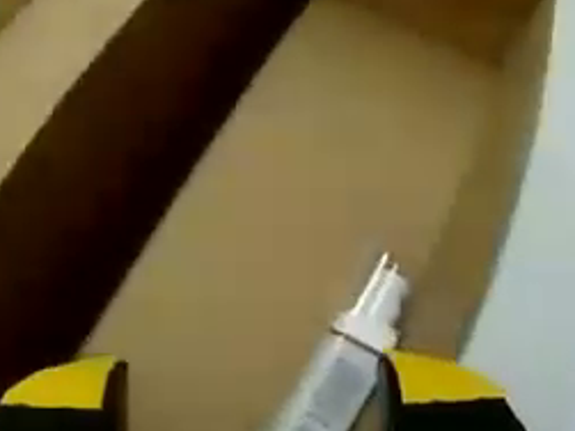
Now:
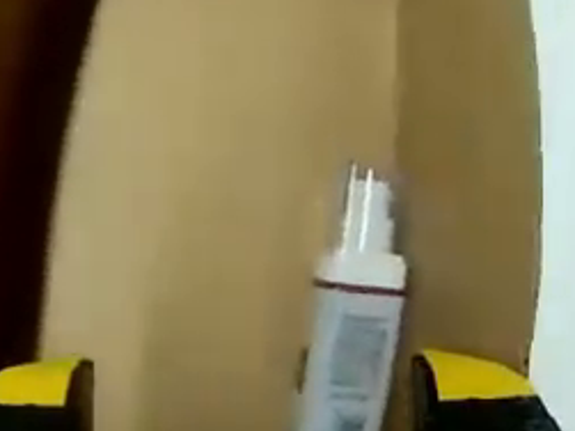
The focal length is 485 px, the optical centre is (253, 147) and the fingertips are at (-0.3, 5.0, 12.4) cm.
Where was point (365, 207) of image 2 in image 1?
[383, 288]
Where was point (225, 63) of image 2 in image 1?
[323, 160]
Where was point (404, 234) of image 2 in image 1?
[406, 316]
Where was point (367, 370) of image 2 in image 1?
[339, 405]
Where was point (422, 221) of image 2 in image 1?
[422, 311]
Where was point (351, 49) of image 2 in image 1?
[420, 176]
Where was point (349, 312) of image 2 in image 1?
[343, 358]
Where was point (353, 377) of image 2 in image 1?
[327, 407]
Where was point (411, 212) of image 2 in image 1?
[417, 301]
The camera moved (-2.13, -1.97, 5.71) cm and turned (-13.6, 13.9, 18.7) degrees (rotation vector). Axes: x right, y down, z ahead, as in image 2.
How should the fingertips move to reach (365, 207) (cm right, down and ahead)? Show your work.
In image 1: (383, 288)
Lens distortion: too large to triangulate
Depth ≈ 15.3 cm
Right of the camera = (x - centre x) * depth / focal length = (365 - 253) * 15.3 / 485 = 3.5 cm
Down from the camera = (y - centre y) * depth / focal length = (207 - 147) * 15.3 / 485 = 1.9 cm
From the fingertips = (right, down, depth) - fingertips = (3.5, 1.9, 15.3) - (-0.3, 5.0, 12.4) = (3.8, -3.1, 2.9) cm
Between the fingers? no
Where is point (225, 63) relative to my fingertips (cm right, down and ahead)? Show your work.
In image 1: (323, 160)
Lens distortion: small
With the camera's turn undone = (323, 160) rotated by (13.6, -13.9, -18.7) degrees = (188, 41)
Shift in x = 188 - 225 = -37 px
Pixels from centre = 188 - 253 = -65 px
Depth = (focal length * move right - pixels from centre * move ahead) / shift = (485 * (-2.13) - (-65) * 5.71) / (-37) = (-1033.05 - (-371.15)) / (-37) = -661.9 / (-37) = 17.9 cm
Right of the camera = (x - centre x) * depth / focal length = (225 - 253) * 17.9 / 485 = -1.0 cm
Down from the camera = (y - centre y) * depth / focal length = (63 - 147) * 17.9 / 485 = -3.1 cm
From the fingertips = (right, down, depth) - fingertips = (-1.0, -3.1, 17.9) - (-0.3, 5.0, 12.4) = (-0.7, -8.1, 5.5) cm
Between the fingers? no
